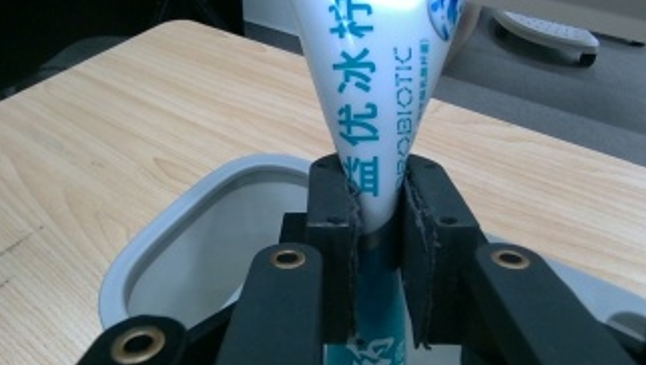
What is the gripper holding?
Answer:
A white and teal toothpaste tube.
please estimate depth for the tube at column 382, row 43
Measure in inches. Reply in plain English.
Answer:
The tube at column 382, row 43 sits 3.2 inches from the camera.
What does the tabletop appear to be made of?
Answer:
The tabletop appears to be made of light wood or a wood-effect laminate.
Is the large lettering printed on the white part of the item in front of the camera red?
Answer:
No, the large lettering is teal.
